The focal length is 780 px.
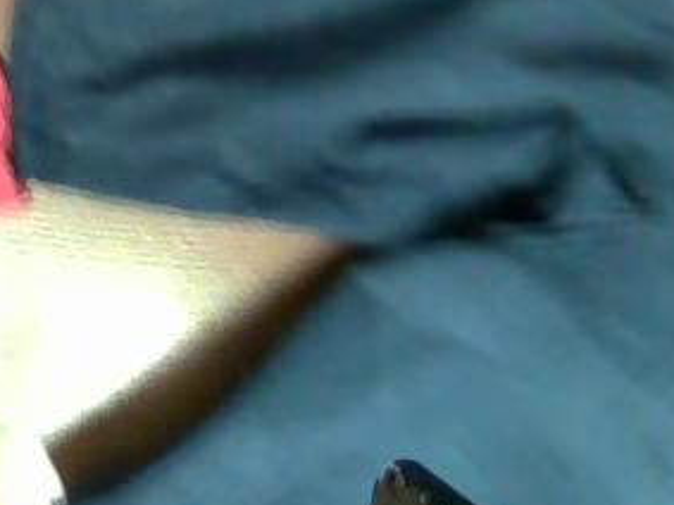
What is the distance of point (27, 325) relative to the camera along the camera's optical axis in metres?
0.260

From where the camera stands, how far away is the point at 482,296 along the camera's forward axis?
0.321 metres

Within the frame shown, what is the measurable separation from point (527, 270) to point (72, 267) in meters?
0.176

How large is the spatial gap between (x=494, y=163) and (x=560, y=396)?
109 millimetres

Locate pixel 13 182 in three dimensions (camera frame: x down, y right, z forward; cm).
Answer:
(-2.3, -10.7, 24.0)

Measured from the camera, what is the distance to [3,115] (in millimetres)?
234

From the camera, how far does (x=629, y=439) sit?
0.368 metres

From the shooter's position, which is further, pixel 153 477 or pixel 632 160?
pixel 632 160

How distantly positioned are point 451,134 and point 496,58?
31 mm

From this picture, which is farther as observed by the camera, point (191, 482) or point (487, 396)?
point (487, 396)

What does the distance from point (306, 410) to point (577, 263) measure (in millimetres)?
122

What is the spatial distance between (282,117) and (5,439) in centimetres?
15.5

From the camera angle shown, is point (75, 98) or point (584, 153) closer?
point (75, 98)

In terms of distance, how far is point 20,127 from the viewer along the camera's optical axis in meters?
0.239

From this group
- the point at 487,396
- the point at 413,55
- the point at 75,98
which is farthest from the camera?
the point at 487,396

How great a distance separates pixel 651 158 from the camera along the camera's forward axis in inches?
12.89

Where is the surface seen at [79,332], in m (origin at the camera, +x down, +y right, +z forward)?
(0.029, -0.092, 0.268)

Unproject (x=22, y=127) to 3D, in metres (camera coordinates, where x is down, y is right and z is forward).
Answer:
(-0.041, -0.103, 0.239)

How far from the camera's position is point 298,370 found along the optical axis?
0.304 metres

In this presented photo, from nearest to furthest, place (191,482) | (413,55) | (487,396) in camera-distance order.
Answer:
(413,55) → (191,482) → (487,396)

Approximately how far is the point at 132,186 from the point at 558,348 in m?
0.188

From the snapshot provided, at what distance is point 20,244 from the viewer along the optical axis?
0.822 feet

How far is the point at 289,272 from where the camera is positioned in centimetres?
28.9
